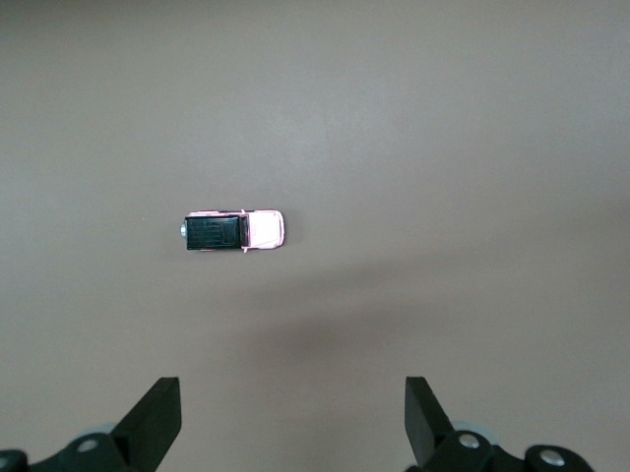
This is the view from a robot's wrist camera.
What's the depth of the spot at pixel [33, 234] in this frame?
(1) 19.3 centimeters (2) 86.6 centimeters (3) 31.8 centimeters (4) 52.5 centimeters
(4) 52.5 centimeters
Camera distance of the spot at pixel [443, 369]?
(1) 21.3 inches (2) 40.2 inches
(1) 21.3 inches
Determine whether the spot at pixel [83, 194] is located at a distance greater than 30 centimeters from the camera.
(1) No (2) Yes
(2) Yes
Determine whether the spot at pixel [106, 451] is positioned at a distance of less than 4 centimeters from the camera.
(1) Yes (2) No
(2) No
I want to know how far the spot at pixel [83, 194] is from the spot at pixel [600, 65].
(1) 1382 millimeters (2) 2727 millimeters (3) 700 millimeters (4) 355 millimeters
(3) 700 millimeters
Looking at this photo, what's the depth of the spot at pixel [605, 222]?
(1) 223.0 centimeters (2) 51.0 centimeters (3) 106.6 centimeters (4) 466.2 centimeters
(2) 51.0 centimeters
